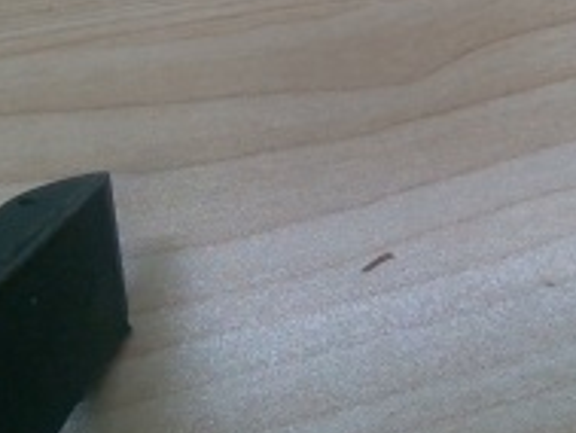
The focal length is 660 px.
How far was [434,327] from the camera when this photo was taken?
97mm

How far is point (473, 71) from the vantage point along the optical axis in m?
0.111

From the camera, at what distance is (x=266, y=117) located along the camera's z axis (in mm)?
113

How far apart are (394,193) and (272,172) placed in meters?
0.020

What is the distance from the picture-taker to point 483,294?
0.097 metres

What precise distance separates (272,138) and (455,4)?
43 mm

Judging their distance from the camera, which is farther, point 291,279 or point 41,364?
point 291,279

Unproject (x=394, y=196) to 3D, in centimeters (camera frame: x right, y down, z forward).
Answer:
(1.7, -0.3, 10.5)

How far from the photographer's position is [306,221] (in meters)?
0.105

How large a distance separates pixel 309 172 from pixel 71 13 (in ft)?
0.186

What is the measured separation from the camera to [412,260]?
101 mm

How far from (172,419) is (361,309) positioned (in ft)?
0.100

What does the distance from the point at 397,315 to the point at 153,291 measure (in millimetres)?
37

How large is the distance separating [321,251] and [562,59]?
55 mm

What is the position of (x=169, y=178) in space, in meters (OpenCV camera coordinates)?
(-0.019, -0.006, 0.111)

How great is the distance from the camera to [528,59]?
0.111 meters

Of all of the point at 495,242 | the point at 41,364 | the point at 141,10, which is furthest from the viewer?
the point at 141,10

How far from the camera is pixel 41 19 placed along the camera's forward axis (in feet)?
0.416

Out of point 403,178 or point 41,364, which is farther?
point 403,178

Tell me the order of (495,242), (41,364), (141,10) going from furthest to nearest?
(141,10) > (495,242) > (41,364)

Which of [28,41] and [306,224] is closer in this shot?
[306,224]

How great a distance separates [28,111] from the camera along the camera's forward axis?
0.120m

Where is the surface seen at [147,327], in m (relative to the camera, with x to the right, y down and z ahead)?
(-0.020, 0.016, 0.103)
